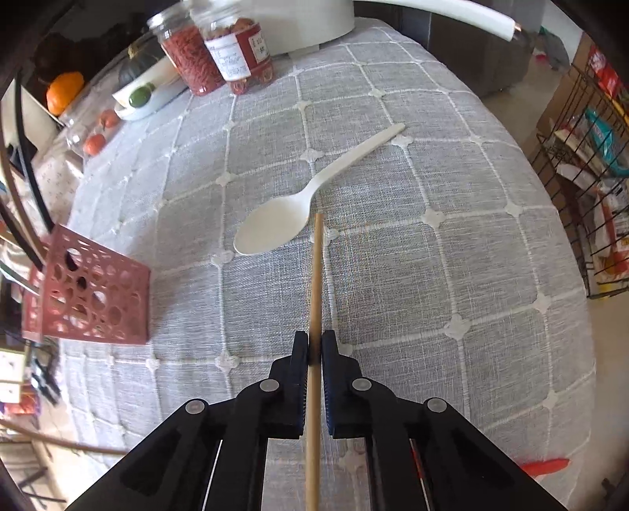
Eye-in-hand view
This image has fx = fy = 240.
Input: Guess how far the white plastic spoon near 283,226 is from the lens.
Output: 14.8 cm
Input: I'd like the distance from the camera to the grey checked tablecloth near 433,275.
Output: 13.2 cm
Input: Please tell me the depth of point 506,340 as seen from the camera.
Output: 11.2 cm
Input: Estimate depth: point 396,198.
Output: 14.7 cm
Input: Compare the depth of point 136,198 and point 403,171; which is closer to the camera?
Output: point 403,171
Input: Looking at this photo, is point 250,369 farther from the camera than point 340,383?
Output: yep
